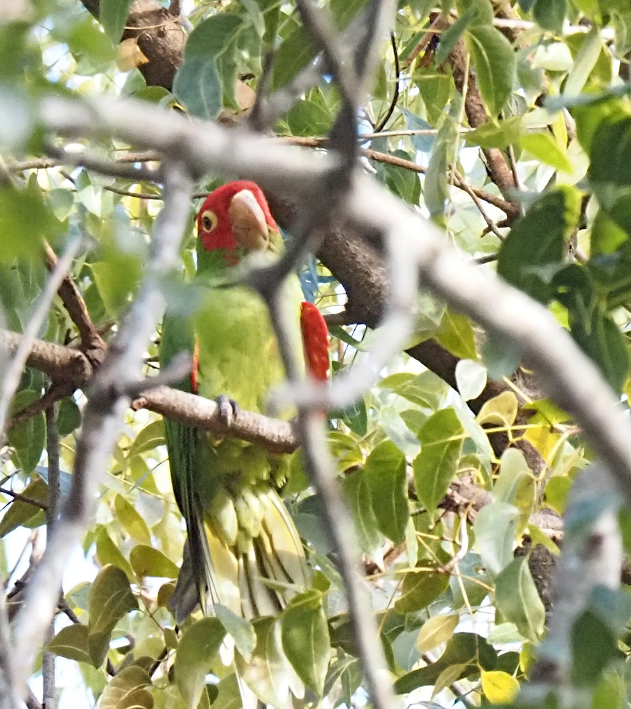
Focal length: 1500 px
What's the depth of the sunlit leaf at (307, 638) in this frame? 102.5 centimetres.
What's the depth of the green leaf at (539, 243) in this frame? 84.9 centimetres.
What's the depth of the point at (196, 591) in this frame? 127.2 centimetres.
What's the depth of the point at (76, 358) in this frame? 103.0 centimetres.
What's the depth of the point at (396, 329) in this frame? 65.9 centimetres.
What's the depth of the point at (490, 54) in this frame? 98.8 centimetres.
